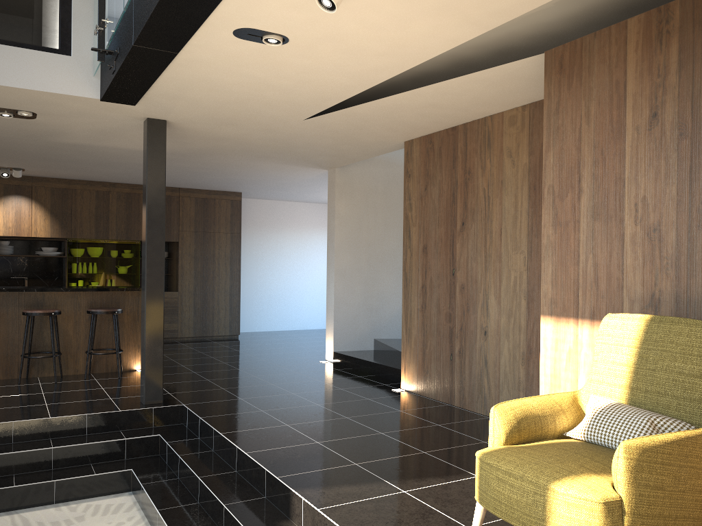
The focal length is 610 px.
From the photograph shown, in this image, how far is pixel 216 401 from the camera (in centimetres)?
588

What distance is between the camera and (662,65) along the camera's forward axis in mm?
3145

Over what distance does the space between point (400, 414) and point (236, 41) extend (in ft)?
11.2

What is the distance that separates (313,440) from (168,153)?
4396mm

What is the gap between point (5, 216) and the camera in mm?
9362

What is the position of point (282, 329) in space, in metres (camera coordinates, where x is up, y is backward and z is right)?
(-1.22, -12.63, -1.42)

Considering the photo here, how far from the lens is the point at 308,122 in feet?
19.1

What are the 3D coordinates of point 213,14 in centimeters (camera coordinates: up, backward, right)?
(141, -334, -75)

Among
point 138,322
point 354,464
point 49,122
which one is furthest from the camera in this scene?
point 138,322

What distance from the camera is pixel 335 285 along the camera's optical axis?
8.42 metres

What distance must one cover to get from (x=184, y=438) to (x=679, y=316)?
397cm

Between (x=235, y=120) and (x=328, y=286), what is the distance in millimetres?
3343

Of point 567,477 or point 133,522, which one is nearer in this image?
point 567,477

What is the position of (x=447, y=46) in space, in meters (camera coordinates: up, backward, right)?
(1.40, -3.78, 0.60)

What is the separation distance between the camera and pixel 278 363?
8293 mm

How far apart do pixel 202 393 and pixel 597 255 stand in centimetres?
426

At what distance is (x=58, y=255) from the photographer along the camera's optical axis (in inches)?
402

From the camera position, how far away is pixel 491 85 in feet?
14.9

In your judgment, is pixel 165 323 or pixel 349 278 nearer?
pixel 349 278

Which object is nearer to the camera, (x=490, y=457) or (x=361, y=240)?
(x=490, y=457)

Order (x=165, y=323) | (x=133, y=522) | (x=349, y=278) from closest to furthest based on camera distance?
1. (x=133, y=522)
2. (x=349, y=278)
3. (x=165, y=323)

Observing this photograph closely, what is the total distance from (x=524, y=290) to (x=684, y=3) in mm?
2521

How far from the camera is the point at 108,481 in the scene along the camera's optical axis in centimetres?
488
